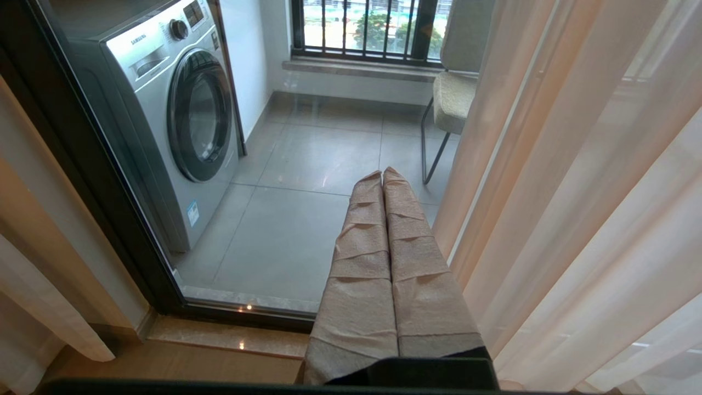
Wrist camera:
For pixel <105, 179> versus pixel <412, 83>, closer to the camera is pixel <105, 179>.
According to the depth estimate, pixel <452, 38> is 136.1cm from the camera.
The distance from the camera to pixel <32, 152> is 62.9cm.
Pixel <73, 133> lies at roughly 64.1cm from the camera.
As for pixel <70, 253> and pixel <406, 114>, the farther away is pixel <406, 114>.
